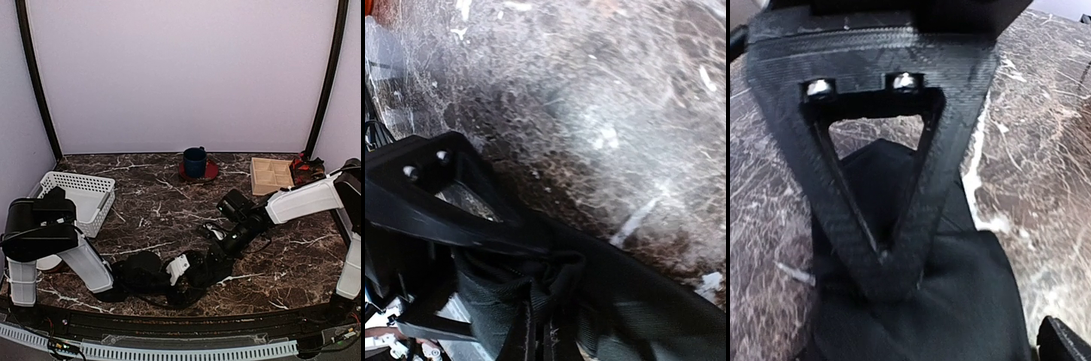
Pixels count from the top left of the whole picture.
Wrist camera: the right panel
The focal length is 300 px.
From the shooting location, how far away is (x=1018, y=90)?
0.700 feet

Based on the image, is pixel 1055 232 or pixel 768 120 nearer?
pixel 768 120

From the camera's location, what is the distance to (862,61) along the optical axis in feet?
0.208

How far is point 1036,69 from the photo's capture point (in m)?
0.241

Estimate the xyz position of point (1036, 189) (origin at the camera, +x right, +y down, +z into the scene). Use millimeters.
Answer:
(66, 5, 147)

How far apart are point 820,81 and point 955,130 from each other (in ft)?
0.115

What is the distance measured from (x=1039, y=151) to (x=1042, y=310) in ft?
0.322

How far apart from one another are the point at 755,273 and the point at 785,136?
0.084 meters

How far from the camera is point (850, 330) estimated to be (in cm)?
8.7

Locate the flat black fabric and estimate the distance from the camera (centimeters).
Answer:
(955,319), 9.1 centimeters

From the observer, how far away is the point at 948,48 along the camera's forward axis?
0.208 feet

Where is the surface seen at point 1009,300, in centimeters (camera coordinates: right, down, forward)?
(3.6, 4.4, 9.8)

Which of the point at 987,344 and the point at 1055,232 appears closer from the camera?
the point at 987,344

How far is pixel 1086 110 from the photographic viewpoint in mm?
198

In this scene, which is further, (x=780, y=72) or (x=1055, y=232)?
(x=1055, y=232)

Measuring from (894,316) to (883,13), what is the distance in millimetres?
88

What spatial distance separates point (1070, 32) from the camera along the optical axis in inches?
12.92

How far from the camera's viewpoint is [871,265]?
0.267ft
